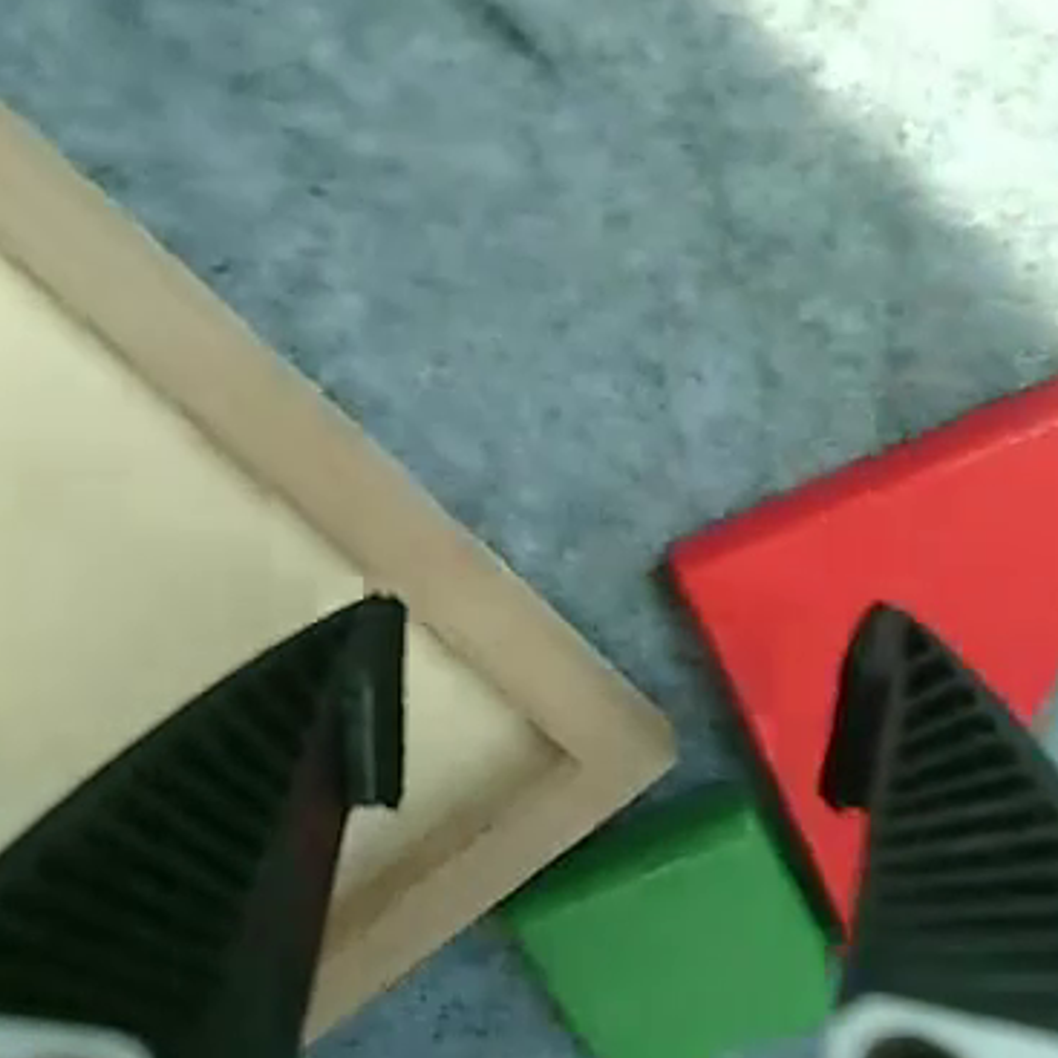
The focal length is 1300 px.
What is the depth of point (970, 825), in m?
0.094
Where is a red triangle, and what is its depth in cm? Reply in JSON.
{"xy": [947, 537], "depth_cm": 15.0}
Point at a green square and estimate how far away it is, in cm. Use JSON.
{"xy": [687, 944], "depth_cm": 16.8}
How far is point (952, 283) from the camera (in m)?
0.150
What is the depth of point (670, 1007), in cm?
17.2
